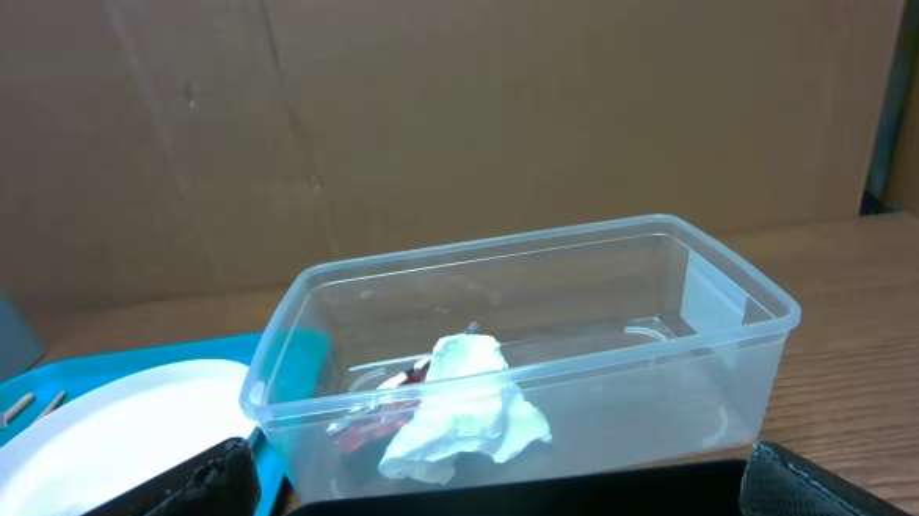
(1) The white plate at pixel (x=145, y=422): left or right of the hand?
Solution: left
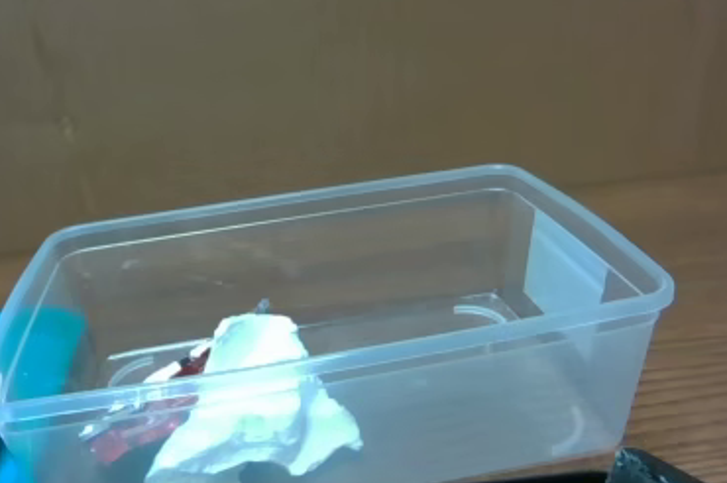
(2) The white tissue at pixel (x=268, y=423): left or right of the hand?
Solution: left
